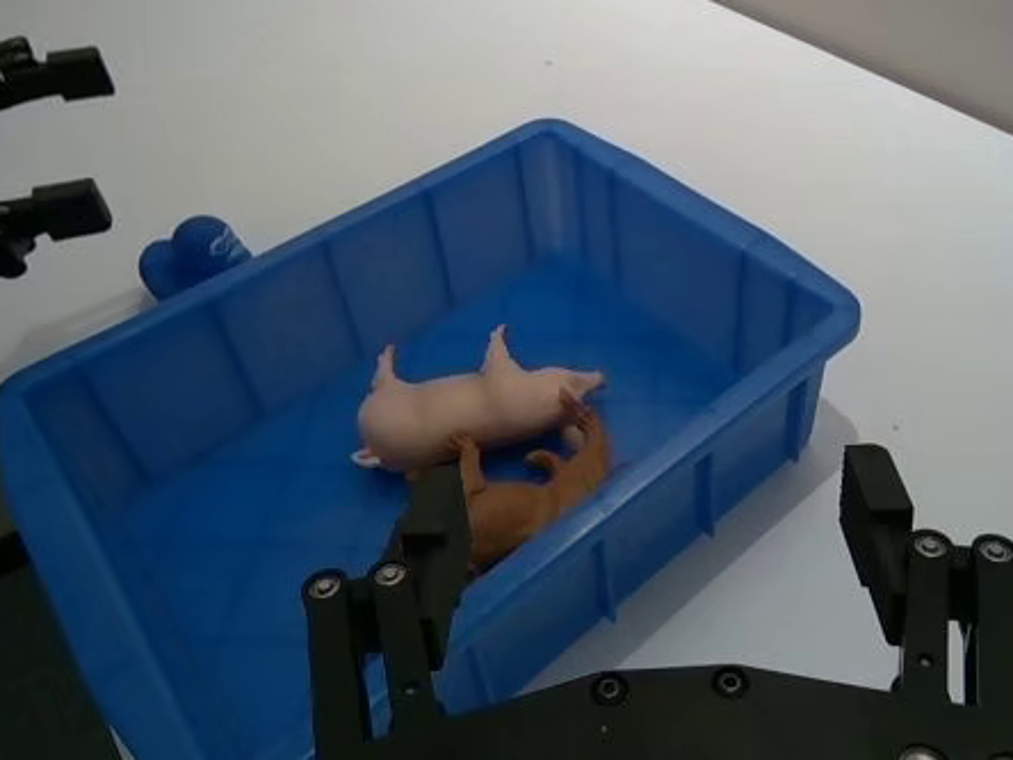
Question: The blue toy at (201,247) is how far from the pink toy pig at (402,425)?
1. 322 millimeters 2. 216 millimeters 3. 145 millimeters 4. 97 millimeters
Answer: 3

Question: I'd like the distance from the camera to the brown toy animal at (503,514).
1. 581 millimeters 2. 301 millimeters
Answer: 2

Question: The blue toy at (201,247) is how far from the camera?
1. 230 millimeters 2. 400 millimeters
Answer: 2

